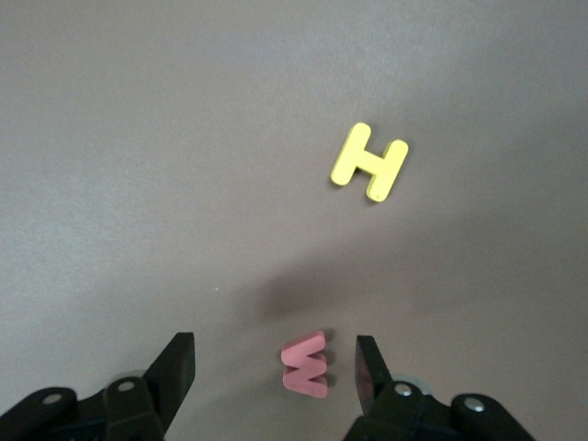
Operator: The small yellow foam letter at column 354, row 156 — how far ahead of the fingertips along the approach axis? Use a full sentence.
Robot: The fingertips would draw even with the small yellow foam letter at column 354, row 156 after a forward move of 0.7 in.
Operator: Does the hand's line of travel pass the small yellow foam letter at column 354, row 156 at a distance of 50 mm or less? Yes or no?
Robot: no
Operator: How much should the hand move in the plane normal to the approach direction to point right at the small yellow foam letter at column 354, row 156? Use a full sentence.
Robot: To center the small yellow foam letter at column 354, row 156 on the tool axis, the gripper moves 1.5 in to the right and 3.7 in up.
